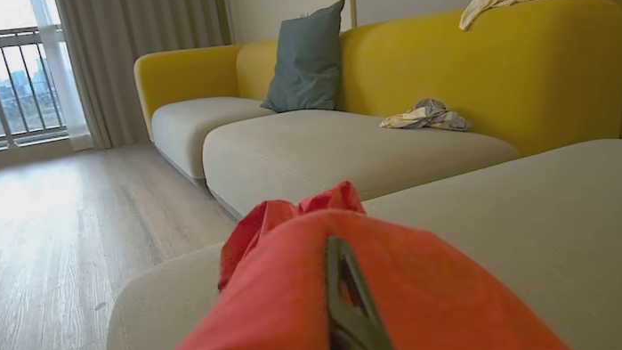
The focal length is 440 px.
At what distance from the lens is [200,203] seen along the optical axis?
1923 mm

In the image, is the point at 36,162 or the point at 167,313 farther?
the point at 36,162

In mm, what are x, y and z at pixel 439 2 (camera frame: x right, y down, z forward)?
(461, -620, 1592)

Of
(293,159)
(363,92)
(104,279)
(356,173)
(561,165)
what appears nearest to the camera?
(561,165)

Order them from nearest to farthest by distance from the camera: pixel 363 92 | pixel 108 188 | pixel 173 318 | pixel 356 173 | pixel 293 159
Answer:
1. pixel 173 318
2. pixel 356 173
3. pixel 293 159
4. pixel 363 92
5. pixel 108 188

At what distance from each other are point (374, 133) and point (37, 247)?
4.395 ft

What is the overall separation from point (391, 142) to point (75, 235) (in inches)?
52.14

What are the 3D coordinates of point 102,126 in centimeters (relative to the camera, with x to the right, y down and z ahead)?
(-156.2, -36.6, 334.2)

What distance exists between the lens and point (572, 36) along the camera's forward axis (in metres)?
0.997

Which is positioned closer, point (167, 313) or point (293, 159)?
point (167, 313)

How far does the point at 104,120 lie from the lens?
3341 millimetres

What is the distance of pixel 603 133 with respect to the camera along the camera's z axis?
107.9 centimetres

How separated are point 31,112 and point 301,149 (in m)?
2.961

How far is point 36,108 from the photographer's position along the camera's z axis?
3271mm

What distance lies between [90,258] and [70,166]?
63.35 inches

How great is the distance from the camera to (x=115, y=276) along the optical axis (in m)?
1.369

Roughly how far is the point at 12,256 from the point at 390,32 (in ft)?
5.126

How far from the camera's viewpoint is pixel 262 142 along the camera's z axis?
1.321m

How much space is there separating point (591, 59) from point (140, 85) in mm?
2418

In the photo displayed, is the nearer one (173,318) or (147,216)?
(173,318)

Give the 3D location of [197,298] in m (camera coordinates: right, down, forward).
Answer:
(-0.128, 0.140, 0.501)

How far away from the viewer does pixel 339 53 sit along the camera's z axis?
1769 mm

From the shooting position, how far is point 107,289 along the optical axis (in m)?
1.297
